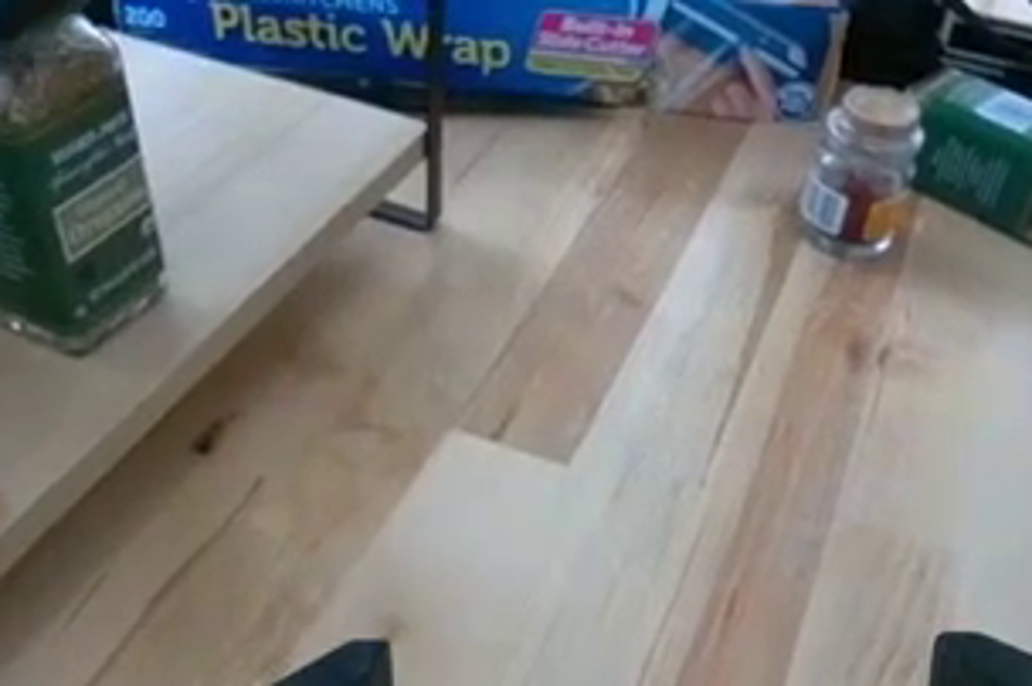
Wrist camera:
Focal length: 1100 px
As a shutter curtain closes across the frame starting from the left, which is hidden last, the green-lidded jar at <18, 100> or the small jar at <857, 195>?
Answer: the small jar
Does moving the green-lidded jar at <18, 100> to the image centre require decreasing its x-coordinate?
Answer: no
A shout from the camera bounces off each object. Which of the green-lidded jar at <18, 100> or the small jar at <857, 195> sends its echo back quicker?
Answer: the green-lidded jar
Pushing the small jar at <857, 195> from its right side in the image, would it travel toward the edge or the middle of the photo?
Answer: the middle
